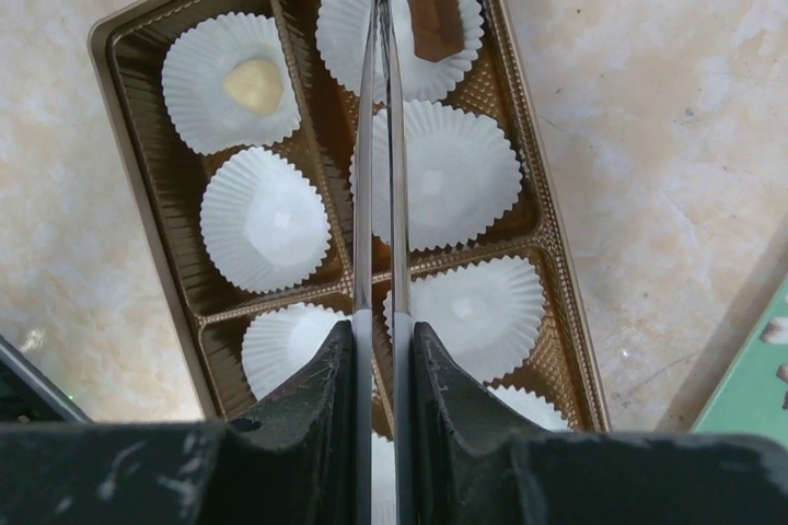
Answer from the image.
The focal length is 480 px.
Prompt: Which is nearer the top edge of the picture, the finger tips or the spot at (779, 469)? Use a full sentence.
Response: The finger tips are closer to the top edge than the spot at (779, 469).

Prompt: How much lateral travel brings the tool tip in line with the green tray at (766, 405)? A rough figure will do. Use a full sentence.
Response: The horizontal offset in the image from the tool tip to the green tray at (766, 405) is 19 cm to the right.

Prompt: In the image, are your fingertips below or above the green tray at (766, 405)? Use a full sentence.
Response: In the image, the fingertips are above the green tray at (766, 405).

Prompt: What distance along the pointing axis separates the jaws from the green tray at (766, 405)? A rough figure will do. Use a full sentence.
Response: Measured along the approach axis, the fingertips are short of the green tray at (766, 405) by 2 cm.

